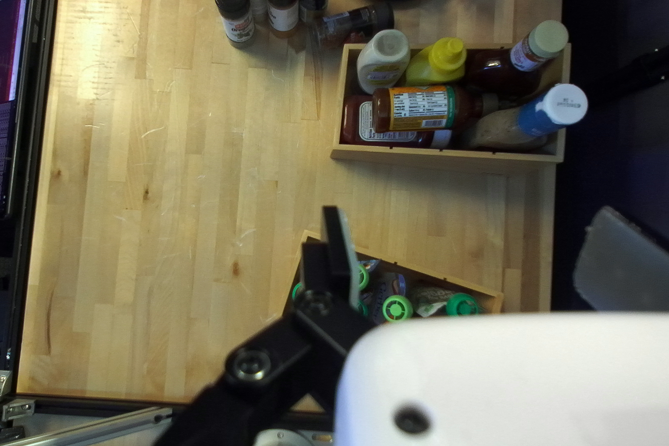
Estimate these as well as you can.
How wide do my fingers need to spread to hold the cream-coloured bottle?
5.7 centimetres
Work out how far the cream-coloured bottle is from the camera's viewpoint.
50.4 centimetres
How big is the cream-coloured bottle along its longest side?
9.0 centimetres
